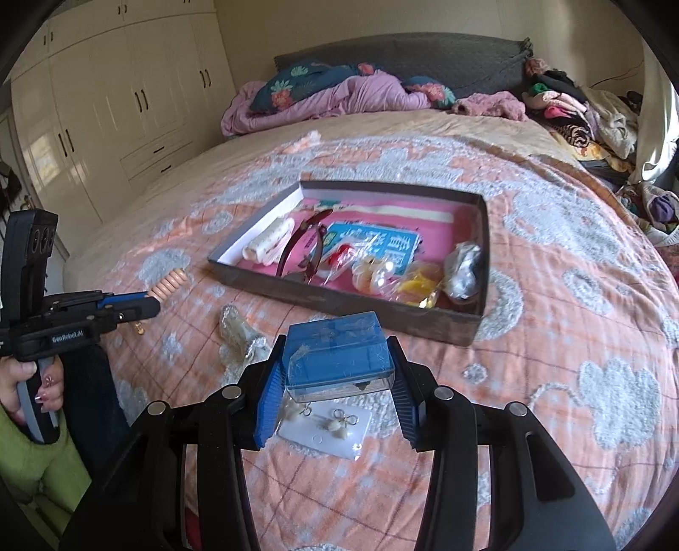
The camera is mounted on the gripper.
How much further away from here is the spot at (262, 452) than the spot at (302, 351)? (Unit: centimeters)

Approx. 5.7 cm

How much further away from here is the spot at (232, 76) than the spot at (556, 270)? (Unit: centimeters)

Approx. 187.8 cm

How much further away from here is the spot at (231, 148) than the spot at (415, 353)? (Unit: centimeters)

Approx. 97.5 cm

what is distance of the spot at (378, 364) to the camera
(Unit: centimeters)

Approx. 9.8 cm

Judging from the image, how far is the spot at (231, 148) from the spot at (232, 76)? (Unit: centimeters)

Approx. 193.9 cm

